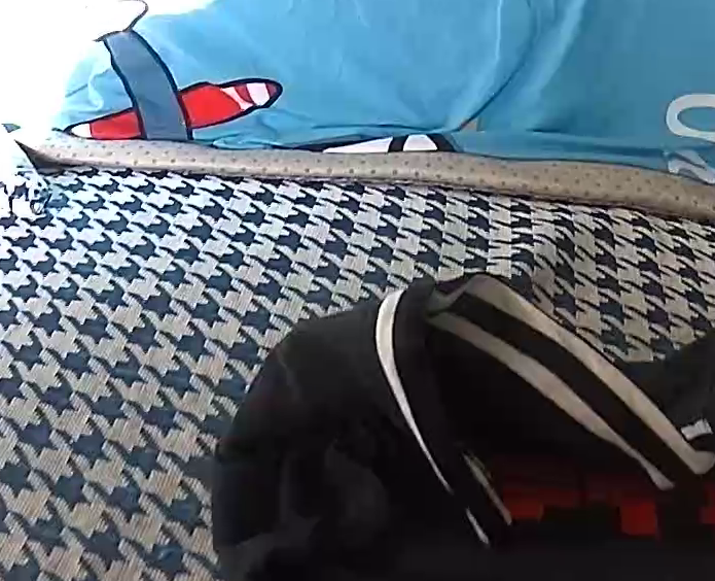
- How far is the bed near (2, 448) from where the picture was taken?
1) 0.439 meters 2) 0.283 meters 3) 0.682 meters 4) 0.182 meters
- 2
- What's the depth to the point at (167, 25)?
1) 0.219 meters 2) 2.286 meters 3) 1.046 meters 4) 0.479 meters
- 4
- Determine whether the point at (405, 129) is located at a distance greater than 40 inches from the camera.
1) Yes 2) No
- 2
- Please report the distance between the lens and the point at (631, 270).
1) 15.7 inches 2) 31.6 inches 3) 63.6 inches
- 1
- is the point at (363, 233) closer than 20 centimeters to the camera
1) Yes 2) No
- 2
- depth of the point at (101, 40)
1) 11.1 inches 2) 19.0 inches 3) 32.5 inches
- 2
